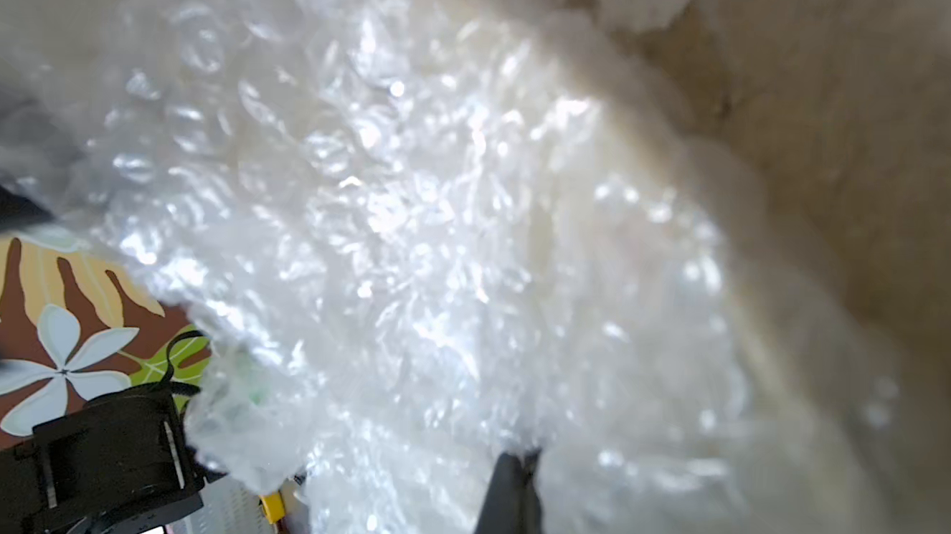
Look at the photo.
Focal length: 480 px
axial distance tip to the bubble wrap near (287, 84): 1.0cm.
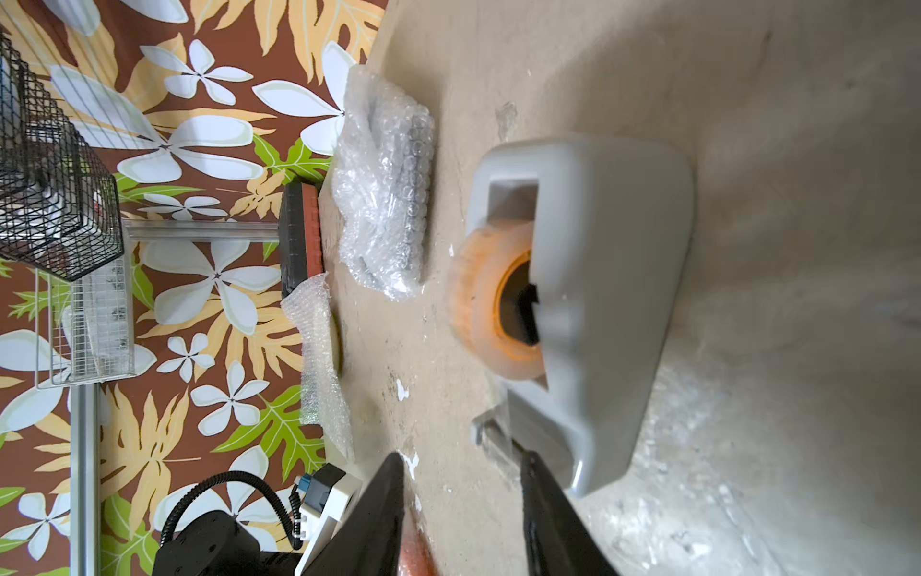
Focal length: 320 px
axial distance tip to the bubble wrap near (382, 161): 16.9cm.
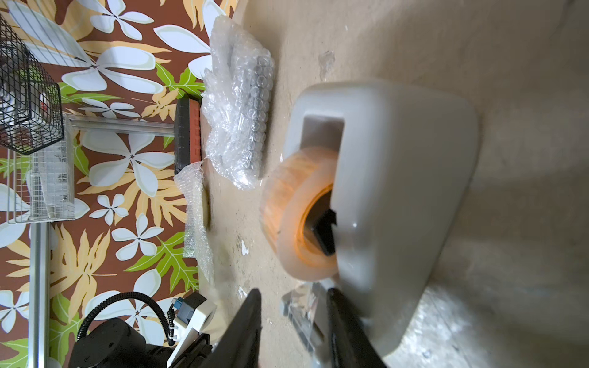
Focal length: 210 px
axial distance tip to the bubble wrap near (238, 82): 14.5cm.
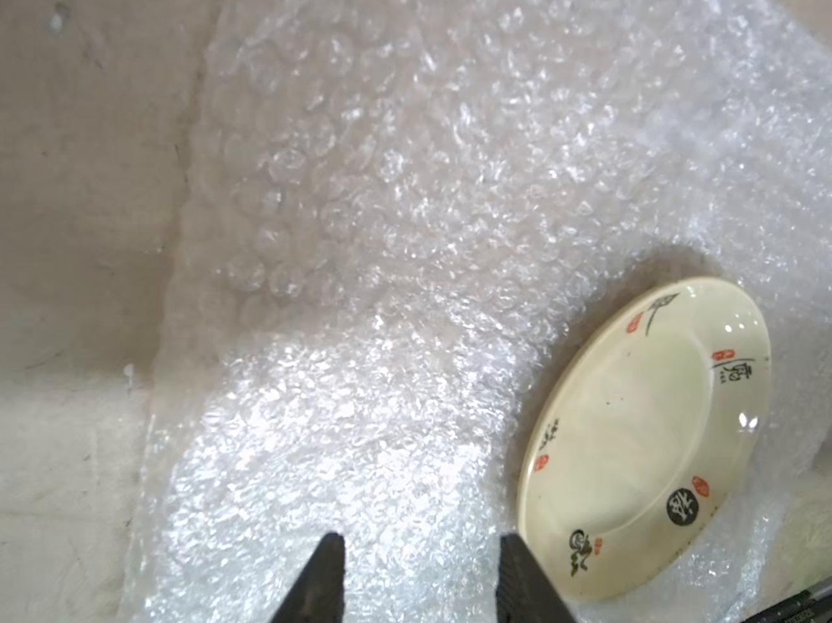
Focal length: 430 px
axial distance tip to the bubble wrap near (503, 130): 8.9cm.
